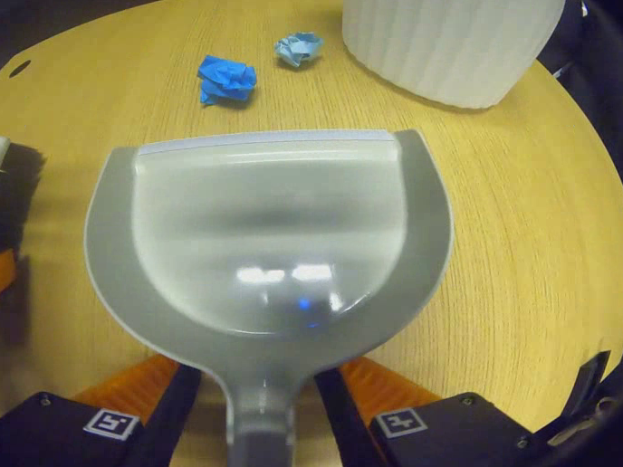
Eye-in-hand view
(1) Of the two, the spot at <344, 189> and the spot at <323, 19>, which one is farther back?
Solution: the spot at <323, 19>
(2) From the camera, how far is the spot at <267, 75> (mm)? A rough figure will do.
Solution: 215 mm
(3) Which one is farther, camera-wise: the spot at <506, 258> or the spot at <268, 76>?
Solution: the spot at <268, 76>
(4) Say how far the spot at <344, 189> is from the spot at <323, 19>. Report lengths in mm. A rough figure will do.
Solution: 271 mm
(5) Is the spot at <380, 52> less than 270 mm from the camera? (Y/N)
Solution: Y
